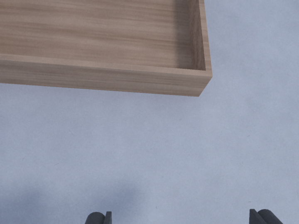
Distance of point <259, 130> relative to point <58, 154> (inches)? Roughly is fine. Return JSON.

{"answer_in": 7}

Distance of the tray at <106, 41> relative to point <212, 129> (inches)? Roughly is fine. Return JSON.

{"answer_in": 5}

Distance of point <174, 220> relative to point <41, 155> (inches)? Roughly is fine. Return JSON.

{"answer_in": 5}

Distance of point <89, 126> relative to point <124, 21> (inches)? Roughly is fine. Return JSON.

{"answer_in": 5}

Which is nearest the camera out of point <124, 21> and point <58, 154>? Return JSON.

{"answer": "point <58, 154>"}

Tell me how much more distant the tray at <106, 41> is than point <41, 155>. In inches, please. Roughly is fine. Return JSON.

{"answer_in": 2}

